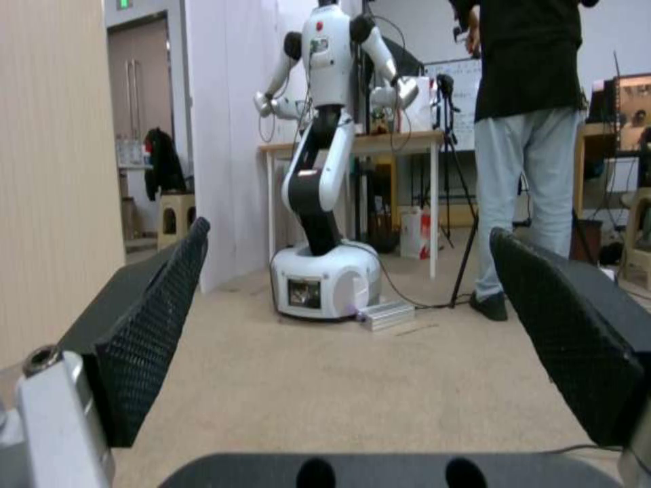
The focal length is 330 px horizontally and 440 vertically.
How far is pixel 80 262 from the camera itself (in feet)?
4.670

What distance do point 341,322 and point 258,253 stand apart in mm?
1142

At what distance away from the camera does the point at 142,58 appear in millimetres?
4586

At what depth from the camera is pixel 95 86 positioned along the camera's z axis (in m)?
1.470

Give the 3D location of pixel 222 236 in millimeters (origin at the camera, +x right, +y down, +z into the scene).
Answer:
(-663, -37, 2081)

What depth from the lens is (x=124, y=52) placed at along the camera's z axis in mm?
4671

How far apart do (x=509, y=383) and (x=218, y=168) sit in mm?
1748

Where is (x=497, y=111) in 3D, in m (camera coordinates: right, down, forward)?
(0.675, -0.398, 1.307)

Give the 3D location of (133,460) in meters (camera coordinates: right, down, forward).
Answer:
(-0.455, 0.381, 0.769)

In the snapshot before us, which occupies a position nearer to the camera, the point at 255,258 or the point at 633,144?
the point at 633,144

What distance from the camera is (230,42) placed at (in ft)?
7.137

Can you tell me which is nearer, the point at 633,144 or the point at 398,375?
the point at 398,375

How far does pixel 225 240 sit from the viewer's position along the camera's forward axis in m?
2.114

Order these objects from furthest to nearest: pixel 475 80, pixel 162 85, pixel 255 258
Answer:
pixel 162 85 → pixel 475 80 → pixel 255 258

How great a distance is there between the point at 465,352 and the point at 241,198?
159.6 cm

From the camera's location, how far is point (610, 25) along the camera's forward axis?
3.600 meters

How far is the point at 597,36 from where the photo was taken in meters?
3.647

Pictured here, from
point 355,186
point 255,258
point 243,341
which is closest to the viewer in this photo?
point 243,341

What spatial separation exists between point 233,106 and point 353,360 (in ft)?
5.261

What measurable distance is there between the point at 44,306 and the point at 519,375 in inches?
69.31

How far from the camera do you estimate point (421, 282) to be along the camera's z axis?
1993mm

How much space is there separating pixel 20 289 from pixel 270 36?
2.009 m

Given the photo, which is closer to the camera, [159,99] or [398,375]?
[398,375]
